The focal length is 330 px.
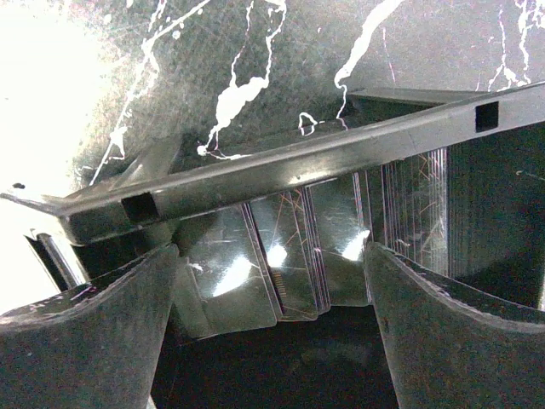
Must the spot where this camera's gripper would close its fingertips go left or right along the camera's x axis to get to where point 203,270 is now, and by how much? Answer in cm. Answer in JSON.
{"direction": "left", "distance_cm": 3.4}

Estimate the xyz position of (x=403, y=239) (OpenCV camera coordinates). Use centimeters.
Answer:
(6.8, 1.7, 17.9)

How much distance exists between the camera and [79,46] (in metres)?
0.13

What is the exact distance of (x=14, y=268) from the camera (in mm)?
152

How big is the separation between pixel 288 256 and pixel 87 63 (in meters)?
0.12

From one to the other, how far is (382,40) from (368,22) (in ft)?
0.03

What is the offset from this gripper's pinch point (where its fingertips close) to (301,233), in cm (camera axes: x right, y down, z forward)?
(1.5, -0.7, 1.9)

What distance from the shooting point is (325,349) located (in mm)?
178

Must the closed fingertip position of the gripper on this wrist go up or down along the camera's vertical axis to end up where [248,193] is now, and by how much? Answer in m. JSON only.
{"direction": "up", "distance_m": 0.023}

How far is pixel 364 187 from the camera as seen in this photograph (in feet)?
0.54

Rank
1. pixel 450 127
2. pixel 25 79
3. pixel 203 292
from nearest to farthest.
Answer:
pixel 450 127 < pixel 25 79 < pixel 203 292

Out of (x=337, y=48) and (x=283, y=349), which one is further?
(x=283, y=349)

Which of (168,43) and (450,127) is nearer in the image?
(450,127)

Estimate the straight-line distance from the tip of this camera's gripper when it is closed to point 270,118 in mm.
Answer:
60

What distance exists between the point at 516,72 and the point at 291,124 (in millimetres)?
120

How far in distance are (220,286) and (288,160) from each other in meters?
0.10

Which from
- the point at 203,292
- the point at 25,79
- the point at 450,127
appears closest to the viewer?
the point at 450,127

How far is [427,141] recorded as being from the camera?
9.2 centimetres

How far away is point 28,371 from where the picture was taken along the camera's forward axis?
0.153 ft

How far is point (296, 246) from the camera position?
0.541ft

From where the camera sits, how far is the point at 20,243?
14.9cm

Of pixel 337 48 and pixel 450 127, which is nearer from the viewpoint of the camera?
pixel 450 127

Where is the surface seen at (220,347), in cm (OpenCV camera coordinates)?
(-3.0, 7.4, 17.7)

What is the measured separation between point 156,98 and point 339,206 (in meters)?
0.10

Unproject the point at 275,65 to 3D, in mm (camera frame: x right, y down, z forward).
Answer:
(0, -62, 145)

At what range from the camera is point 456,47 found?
15.8 cm

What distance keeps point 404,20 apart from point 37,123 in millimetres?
163
